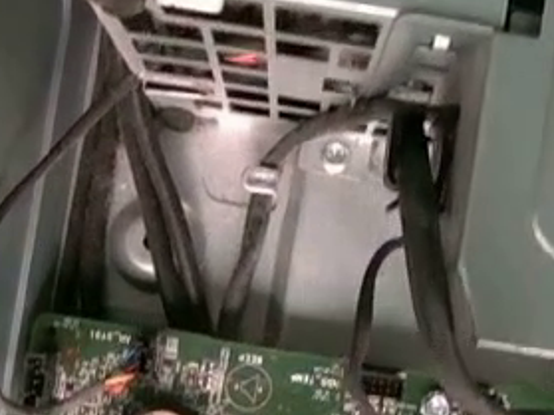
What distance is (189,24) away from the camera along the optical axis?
161mm

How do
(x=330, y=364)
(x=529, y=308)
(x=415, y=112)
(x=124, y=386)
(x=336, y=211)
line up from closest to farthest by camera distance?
(x=529, y=308) → (x=415, y=112) → (x=124, y=386) → (x=330, y=364) → (x=336, y=211)

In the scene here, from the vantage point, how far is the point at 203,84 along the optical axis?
0.201 meters

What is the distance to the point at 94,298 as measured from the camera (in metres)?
0.227

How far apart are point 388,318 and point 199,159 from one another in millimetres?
72

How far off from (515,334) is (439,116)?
0.047 m

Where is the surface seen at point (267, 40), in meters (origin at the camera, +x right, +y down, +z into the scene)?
(-0.002, -0.033, 0.163)

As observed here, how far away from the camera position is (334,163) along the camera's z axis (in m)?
0.227

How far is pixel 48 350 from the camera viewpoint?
0.208 m

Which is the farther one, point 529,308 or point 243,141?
point 243,141

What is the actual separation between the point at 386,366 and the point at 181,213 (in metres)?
0.071

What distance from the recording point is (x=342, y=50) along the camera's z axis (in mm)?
161

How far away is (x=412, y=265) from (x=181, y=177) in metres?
0.109

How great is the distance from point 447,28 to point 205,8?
0.141ft

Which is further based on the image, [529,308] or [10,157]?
[10,157]

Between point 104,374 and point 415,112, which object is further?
point 104,374

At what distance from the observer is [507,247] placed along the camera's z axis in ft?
0.426

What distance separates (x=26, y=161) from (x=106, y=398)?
0.065 metres

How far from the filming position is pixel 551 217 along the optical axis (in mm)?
130

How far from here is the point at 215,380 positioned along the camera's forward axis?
0.683 feet

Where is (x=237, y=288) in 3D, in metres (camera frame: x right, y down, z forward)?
(-0.011, 0.023, 0.222)

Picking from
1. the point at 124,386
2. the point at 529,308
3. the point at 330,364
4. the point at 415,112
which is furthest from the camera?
the point at 330,364

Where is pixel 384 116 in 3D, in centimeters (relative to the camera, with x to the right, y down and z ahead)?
(2.4, -2.0, 18.2)
